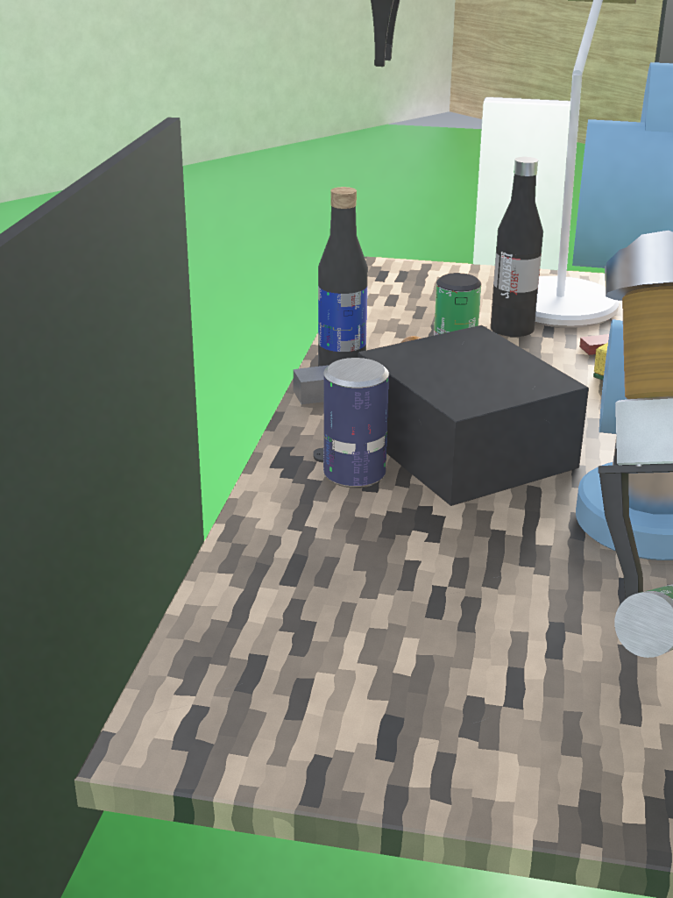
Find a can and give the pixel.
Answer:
[355,422]

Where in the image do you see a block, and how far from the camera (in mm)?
(308,384), 1371 mm

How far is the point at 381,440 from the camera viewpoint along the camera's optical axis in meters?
1.194

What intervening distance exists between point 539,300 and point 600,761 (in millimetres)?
894

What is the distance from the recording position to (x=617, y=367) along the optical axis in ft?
3.407

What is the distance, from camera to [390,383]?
48.45 inches

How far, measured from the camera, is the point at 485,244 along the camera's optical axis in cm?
321.1

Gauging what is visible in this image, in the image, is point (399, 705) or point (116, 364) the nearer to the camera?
point (399, 705)

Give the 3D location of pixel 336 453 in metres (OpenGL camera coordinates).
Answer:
(0.000, -0.005, -1.194)

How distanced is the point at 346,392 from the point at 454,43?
16.854ft

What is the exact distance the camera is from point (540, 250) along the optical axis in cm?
152.2

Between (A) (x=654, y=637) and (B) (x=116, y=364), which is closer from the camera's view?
(A) (x=654, y=637)

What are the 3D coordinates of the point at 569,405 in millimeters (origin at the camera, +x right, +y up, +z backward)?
(240, 45, -1200)

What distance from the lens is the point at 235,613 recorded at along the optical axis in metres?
1.019

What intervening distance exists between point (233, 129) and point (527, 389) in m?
4.247

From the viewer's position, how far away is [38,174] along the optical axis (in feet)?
15.169

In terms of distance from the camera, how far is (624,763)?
2.822 ft

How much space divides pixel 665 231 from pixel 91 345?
3.004 ft

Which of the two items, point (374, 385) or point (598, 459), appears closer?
point (374, 385)
